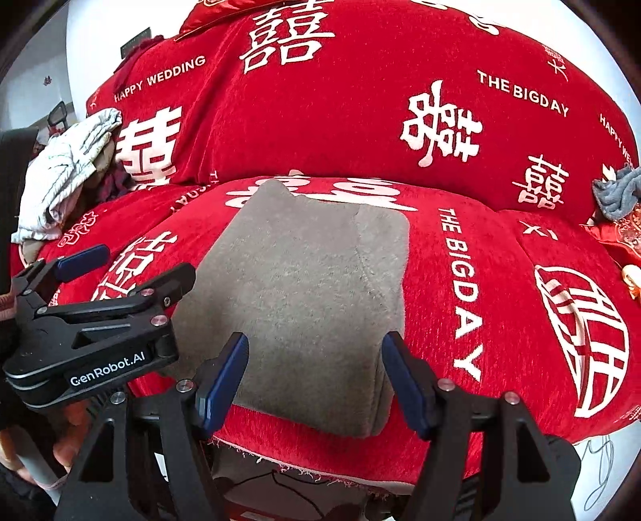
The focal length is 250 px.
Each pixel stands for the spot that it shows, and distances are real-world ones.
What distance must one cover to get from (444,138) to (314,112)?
290mm

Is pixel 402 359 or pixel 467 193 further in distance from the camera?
pixel 467 193

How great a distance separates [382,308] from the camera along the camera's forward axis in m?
0.177

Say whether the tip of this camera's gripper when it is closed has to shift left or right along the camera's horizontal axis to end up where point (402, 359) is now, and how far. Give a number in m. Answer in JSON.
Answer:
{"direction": "right", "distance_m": 0.036}

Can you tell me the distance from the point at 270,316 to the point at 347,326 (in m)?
0.060

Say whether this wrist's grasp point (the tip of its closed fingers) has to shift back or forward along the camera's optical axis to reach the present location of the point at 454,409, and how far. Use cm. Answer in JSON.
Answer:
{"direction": "back", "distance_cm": 6.6}

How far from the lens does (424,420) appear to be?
0.215 ft

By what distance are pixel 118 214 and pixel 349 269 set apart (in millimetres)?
657

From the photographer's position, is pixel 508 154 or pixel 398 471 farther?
pixel 508 154

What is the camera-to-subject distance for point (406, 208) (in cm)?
40.3

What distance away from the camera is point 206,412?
0.221ft

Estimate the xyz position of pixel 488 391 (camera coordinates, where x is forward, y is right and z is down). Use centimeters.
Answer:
(17.0, 16.4, 11.0)

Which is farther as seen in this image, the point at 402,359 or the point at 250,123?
the point at 250,123

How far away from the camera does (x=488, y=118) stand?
0.379m

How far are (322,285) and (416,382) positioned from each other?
13.2 centimetres

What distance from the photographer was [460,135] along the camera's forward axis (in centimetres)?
41.0

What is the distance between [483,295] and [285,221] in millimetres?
249

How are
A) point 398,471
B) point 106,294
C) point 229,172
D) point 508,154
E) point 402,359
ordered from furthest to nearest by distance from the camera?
point 229,172 > point 508,154 > point 106,294 > point 398,471 > point 402,359

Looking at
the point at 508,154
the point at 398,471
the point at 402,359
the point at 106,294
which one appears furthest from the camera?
the point at 508,154

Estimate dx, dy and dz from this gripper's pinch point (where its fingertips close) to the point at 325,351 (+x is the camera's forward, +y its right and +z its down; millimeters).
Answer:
(39, 7, 18)

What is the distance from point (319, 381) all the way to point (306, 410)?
2.2cm

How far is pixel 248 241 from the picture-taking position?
0.247 m

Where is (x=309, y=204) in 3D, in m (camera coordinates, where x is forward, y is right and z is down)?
(0.312, -0.006, -0.090)

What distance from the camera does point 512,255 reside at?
0.302 meters

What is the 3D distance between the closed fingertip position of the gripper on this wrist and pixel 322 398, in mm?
51

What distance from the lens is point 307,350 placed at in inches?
6.71

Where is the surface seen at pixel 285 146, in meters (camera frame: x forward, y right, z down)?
(0.523, -0.068, -0.299)
